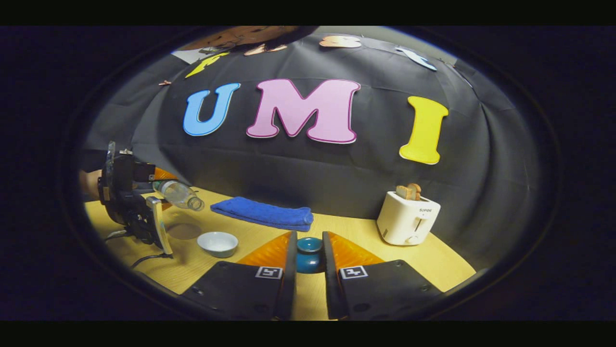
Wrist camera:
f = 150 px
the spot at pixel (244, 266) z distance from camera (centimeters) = 6.6
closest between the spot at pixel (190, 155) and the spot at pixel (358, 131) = spot at pixel (358, 131)
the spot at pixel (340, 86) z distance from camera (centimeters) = 36.4
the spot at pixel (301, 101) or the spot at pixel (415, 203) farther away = spot at pixel (301, 101)
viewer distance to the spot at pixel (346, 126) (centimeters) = 41.1
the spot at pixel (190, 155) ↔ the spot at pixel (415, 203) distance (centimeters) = 93.3
